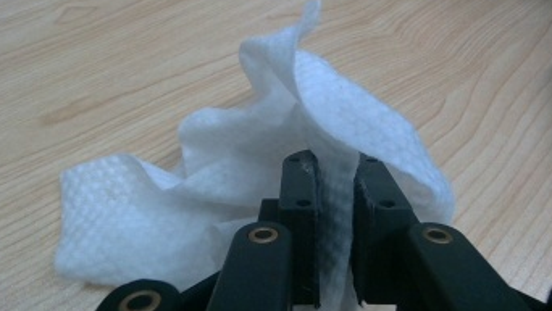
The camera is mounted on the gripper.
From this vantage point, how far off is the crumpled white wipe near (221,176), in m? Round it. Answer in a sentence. In this image, the depth of the crumpled white wipe near (221,176) is roughly 0.11 metres.
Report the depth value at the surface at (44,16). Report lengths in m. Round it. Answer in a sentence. The distance from the camera to the surface at (44,16) comes out to 0.18 metres.
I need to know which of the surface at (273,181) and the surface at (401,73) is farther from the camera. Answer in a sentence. As for the surface at (273,181) and the surface at (401,73), the farther away is the surface at (401,73).
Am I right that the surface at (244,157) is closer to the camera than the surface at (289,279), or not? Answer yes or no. No
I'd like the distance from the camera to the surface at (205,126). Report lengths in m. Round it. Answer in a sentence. The distance between the lens and the surface at (205,126) is 0.12 metres.
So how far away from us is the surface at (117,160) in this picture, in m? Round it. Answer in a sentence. The surface at (117,160) is at a depth of 0.12 metres.
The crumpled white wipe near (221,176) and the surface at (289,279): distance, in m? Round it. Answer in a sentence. The straight-line distance between the crumpled white wipe near (221,176) and the surface at (289,279) is 0.06 metres.
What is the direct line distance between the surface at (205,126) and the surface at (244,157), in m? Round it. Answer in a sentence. The surface at (244,157) lies at a distance from the surface at (205,126) of about 0.02 metres.
